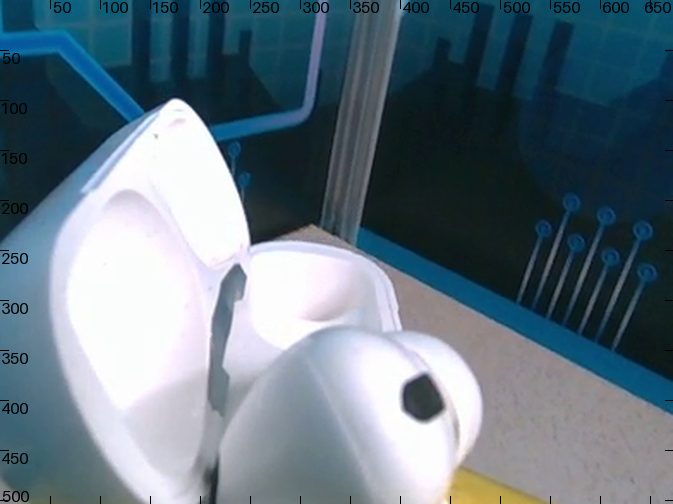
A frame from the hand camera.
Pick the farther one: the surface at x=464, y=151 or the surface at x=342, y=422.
the surface at x=464, y=151
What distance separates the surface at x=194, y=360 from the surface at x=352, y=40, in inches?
30.4 inches
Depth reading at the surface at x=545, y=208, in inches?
28.8 inches
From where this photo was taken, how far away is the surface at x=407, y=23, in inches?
30.3 inches
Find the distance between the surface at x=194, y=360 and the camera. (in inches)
2.4 inches
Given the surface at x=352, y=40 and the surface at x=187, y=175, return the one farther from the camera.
the surface at x=352, y=40
